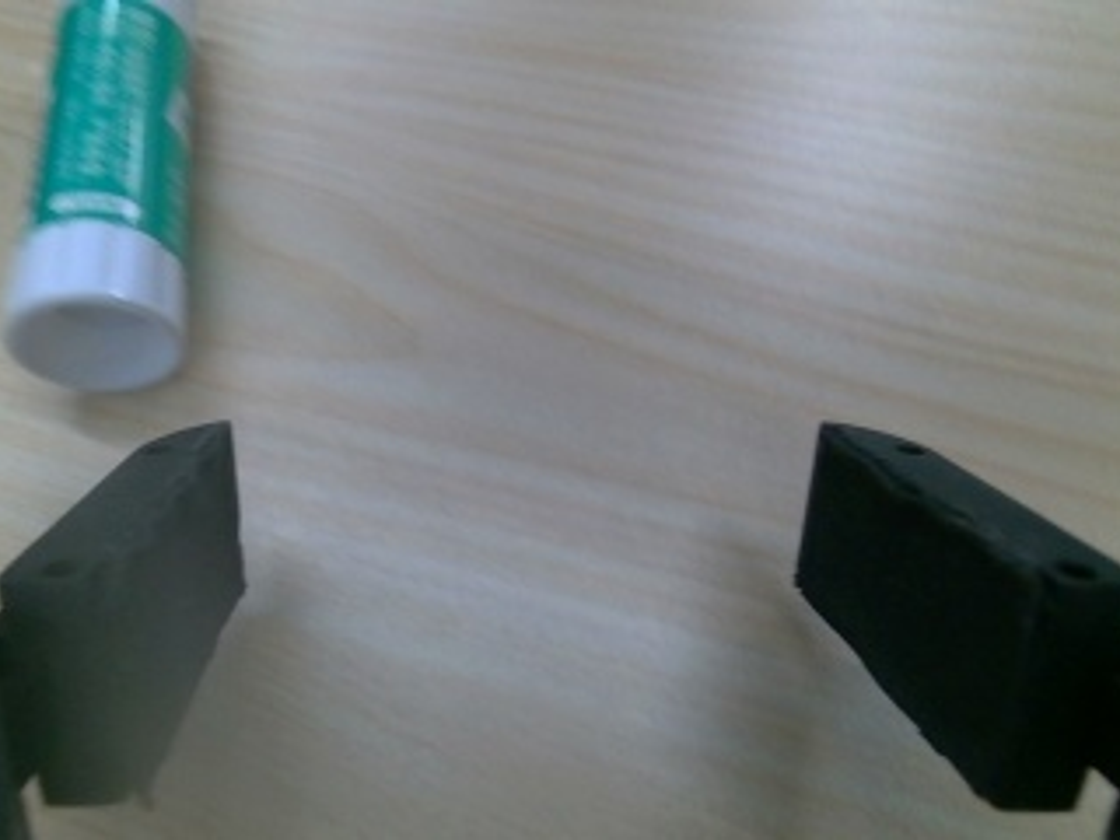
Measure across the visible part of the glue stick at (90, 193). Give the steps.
Real span ≈ 2.2 cm
Opposite edges: (37, 192), (187, 197)
Span in pixels = √((187 - 37)² + (197 - 192)²) = 150 px
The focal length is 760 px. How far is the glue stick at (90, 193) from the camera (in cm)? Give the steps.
Distance = focal length · real span / span in pixels = 760 · 2.2 / 150 = 11.1 cm
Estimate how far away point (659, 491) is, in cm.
11.7
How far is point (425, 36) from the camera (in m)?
0.169
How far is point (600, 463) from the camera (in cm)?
12.0
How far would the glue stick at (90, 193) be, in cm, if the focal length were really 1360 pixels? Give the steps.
Distance = focal length · real span / span in pixels = 1360 · 2.2 / 150 = 19.9 cm
